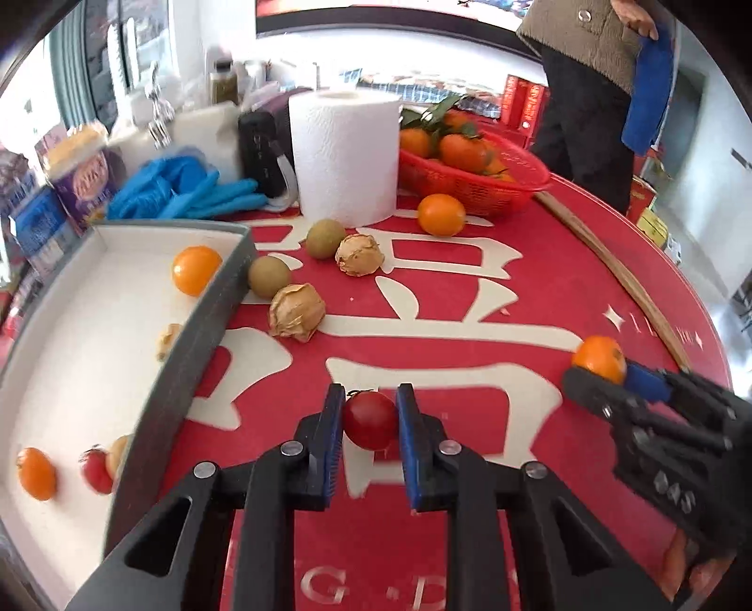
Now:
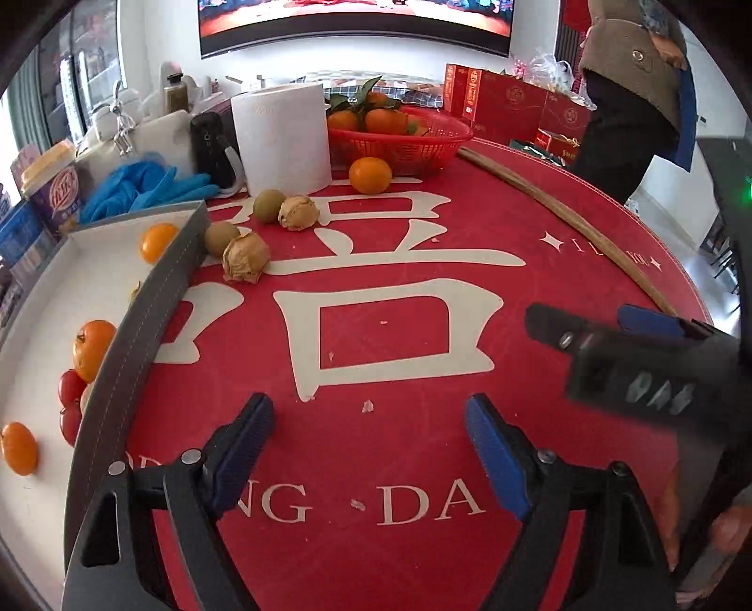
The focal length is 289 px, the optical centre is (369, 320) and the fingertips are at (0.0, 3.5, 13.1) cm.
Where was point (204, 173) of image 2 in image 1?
[250, 179]
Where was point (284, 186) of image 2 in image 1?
[343, 215]
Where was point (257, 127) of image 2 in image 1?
[318, 141]
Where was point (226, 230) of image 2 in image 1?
[274, 264]
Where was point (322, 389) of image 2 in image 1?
[372, 486]
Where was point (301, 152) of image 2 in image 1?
[365, 177]
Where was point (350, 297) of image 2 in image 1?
[412, 379]
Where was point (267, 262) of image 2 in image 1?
[321, 319]
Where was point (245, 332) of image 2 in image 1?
[291, 403]
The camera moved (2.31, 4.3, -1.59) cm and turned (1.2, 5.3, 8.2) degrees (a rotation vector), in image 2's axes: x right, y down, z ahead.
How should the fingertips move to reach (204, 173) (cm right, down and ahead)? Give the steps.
In image 1: (250, 179)
Lens distortion: too large to triangulate
Depth by eye ~ 22.2 cm
Right of the camera ~ -16.1 cm
Down from the camera ~ -14.4 cm
Offset = (right, down, depth) - fingertips = (-16.1, -14.4, 22.2) - (0.0, 3.5, 13.1) = (-16.1, -17.9, 9.1) cm
Between the fingers? no
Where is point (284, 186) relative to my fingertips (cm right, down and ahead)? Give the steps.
In image 1: (343, 215)
Lens distortion: too large to triangulate
Depth by eye ~ 22.0 cm
Right of the camera ~ -7.3 cm
Down from the camera ~ -11.4 cm
Offset = (right, down, depth) - fingertips = (-7.3, -11.4, 22.0) - (0.0, 3.5, 13.1) = (-7.3, -14.9, 8.9) cm
Between the fingers? no
